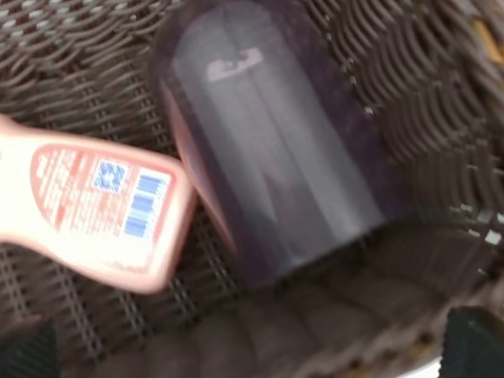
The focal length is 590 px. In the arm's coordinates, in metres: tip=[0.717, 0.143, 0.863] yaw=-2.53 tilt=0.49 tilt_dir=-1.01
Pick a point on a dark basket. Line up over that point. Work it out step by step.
Dark basket: at (34, 33)
Going straight down, the gripper lands at: (233, 283)
Offset right in the picture ~ -0.079 m
Offset up in the picture ~ 0.100 m
Picture right, in the arm's axes = (cos(yaw), sin(yaw)) = (cos(-2.53), sin(-2.53)) = (-0.819, -0.574)
Picture up, in the arm's axes = (-sin(yaw), cos(yaw)) = (0.574, -0.819)
Move = offset right * picture right + offset up * picture up = -0.079 * (-0.819, -0.574) + 0.100 * (0.574, -0.819) = (0.122, -0.037) m
Goal = tip + move = (0.717, 0.143) + (0.122, -0.037) = (0.839, 0.106) m
Distance to move = sqrt(0.122**2 + (-0.037)**2) = 0.127 m
Lined up to begin with (within 0.02 m)? 0.127 >= 0.02, so no
